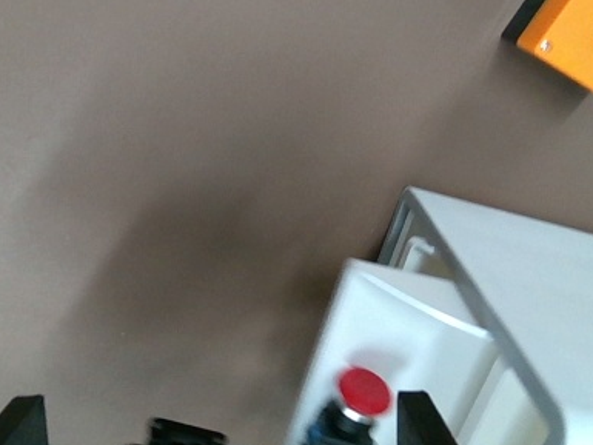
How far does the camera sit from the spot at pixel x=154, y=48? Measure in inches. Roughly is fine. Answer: Roughly 18 in.
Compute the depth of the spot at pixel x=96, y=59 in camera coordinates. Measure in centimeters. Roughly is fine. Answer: Roughly 45 cm.
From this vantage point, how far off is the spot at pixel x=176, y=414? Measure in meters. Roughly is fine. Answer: Roughly 0.61 m.
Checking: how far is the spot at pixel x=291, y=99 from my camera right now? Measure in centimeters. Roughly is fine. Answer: Roughly 47 cm.
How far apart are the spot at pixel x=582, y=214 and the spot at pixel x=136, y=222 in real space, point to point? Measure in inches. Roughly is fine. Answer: Roughly 15 in.
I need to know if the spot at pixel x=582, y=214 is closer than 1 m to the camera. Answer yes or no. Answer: Yes.
